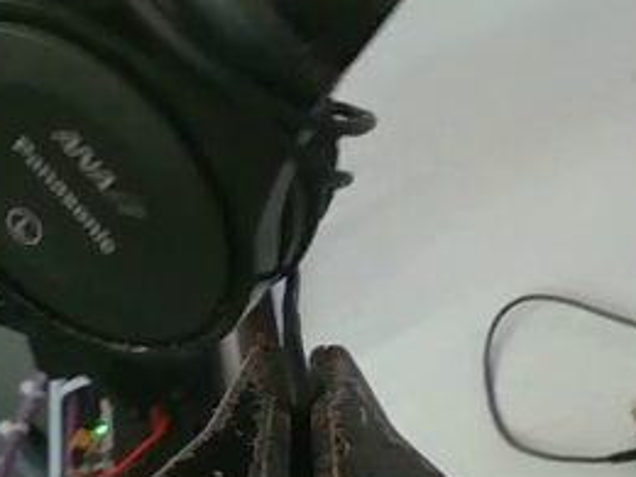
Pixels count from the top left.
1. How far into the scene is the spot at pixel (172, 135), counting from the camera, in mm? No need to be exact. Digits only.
146
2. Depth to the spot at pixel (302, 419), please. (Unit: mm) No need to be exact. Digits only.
111
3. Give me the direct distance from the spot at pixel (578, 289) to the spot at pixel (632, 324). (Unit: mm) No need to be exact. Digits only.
38
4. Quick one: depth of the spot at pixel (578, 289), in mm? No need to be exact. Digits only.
519
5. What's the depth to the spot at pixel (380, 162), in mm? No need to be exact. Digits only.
633
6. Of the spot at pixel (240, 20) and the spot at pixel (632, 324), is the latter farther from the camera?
yes
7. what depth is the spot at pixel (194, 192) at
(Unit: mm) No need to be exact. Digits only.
151
